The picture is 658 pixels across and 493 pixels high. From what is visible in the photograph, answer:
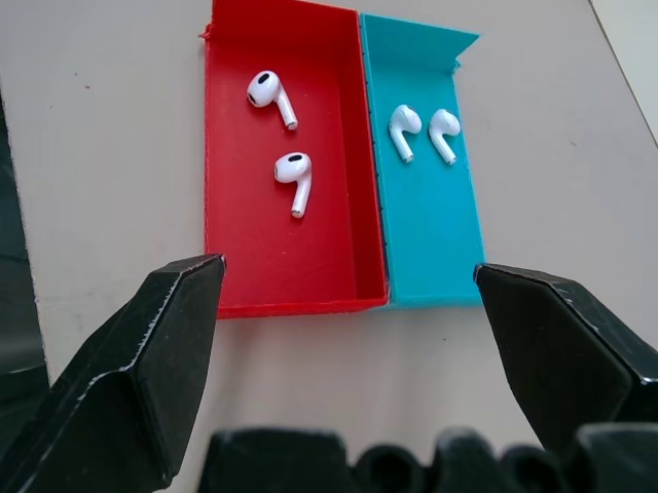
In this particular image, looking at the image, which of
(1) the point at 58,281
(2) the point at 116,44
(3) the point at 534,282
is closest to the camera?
(3) the point at 534,282

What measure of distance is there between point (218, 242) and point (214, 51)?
0.104 m

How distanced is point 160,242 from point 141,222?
13 mm

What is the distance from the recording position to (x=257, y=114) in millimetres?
207

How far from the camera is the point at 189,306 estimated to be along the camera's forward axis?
0.075 meters

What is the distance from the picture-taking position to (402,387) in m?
0.189

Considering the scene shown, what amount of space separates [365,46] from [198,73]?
0.087m

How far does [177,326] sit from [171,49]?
189 mm

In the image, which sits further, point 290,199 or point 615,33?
point 615,33

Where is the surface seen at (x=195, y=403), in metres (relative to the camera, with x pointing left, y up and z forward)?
(0.025, -0.031, 0.079)

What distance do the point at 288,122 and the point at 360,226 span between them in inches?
2.53

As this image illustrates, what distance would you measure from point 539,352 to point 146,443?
0.232 feet

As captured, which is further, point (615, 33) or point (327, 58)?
point (615, 33)

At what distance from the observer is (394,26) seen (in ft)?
0.703

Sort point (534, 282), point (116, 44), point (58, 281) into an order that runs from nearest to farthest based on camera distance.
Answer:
point (534, 282) → point (58, 281) → point (116, 44)

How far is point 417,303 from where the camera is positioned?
0.177 metres

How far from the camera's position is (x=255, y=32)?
0.672 ft

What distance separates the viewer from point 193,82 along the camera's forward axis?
207 millimetres

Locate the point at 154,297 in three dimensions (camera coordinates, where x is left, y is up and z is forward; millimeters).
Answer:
(29, -9, 69)

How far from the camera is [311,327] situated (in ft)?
0.616

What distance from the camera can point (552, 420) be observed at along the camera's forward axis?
7.4 cm

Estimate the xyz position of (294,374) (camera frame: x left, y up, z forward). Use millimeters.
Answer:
(13, -58, 179)

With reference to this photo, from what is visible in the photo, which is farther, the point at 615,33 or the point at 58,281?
the point at 615,33
